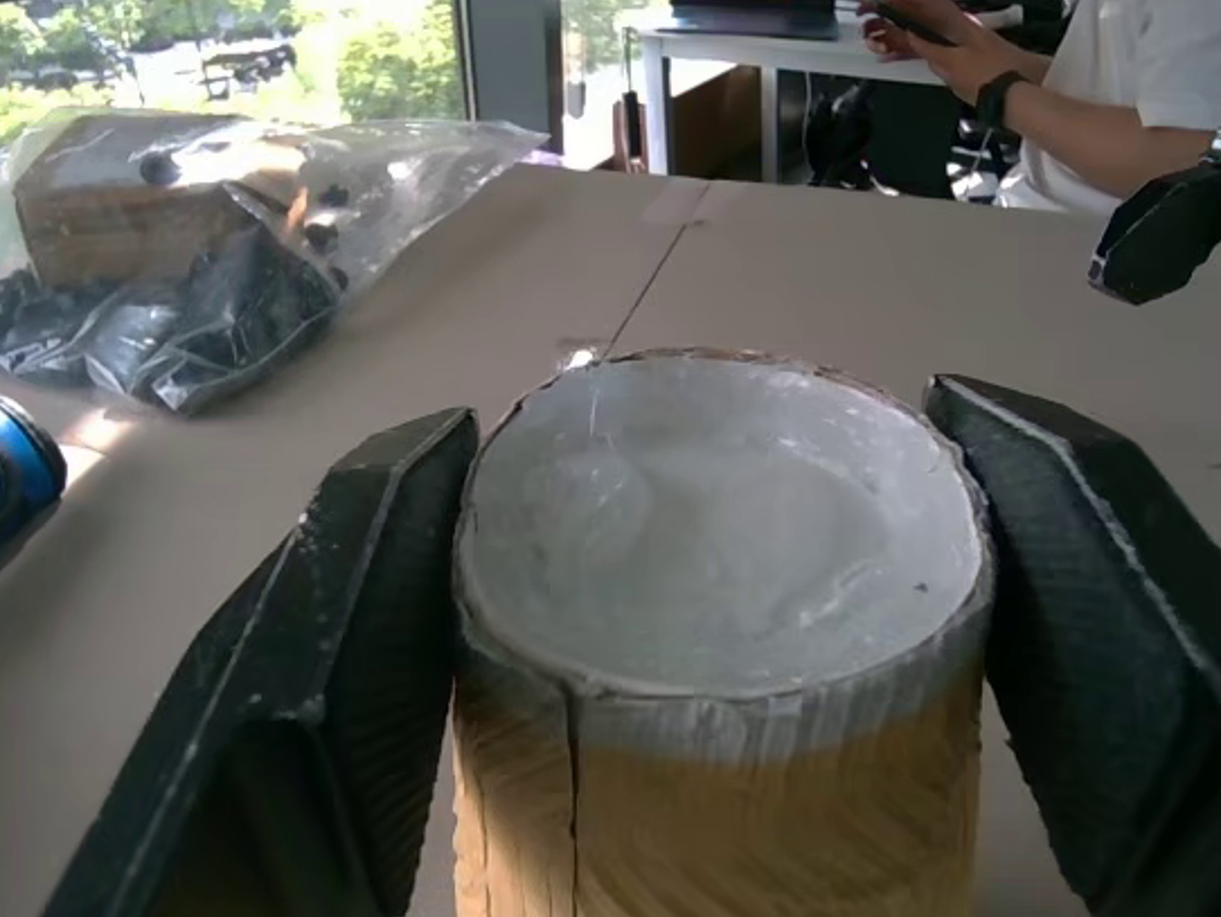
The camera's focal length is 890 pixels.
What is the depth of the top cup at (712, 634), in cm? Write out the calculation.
Physical span: about 4.4 cm
Edges: (462, 634), (985, 634)
Span in the image = 985 - 462 = 523 px
Distance = focal length * physical span / span in the image = 890 * 4.4 / 523 = 7.5 cm
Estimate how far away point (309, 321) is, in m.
0.433
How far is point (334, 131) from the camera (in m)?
0.610
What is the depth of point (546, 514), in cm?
8.6
